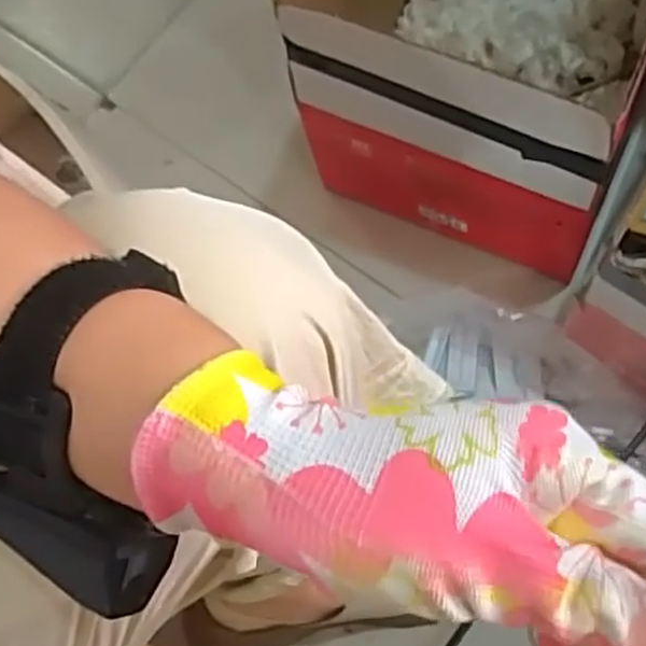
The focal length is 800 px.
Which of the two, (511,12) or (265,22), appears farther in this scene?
(265,22)

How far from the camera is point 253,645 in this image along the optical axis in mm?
641

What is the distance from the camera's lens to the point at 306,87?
0.644 metres

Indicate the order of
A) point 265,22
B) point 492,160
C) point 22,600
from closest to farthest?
point 22,600
point 492,160
point 265,22

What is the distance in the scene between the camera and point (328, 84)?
0.627 metres

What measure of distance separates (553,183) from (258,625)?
1.317ft

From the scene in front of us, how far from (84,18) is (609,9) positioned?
21.24 inches

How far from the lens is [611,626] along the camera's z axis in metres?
0.177

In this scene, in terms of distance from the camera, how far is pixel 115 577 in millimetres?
259

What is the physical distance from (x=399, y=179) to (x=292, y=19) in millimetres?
186

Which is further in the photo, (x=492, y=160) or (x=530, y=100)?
(x=492, y=160)

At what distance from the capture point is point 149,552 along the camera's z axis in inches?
10.55

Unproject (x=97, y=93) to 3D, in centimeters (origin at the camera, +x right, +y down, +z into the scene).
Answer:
(-22.7, -23.6, 90.3)

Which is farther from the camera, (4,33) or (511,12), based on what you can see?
(4,33)

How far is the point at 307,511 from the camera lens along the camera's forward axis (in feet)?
0.626

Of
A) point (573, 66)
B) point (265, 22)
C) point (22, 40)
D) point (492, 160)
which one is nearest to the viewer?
point (492, 160)

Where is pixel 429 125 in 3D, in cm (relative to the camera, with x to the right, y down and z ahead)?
(8.3, -14.7, 60.8)

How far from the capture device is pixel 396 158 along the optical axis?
0.681m

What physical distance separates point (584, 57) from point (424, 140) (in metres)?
0.223

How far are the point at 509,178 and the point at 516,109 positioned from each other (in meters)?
0.080

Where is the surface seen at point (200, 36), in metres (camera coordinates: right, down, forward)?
(-0.115, -0.286, 0.860)

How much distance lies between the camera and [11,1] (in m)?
0.944

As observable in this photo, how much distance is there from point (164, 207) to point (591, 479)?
0.214 meters
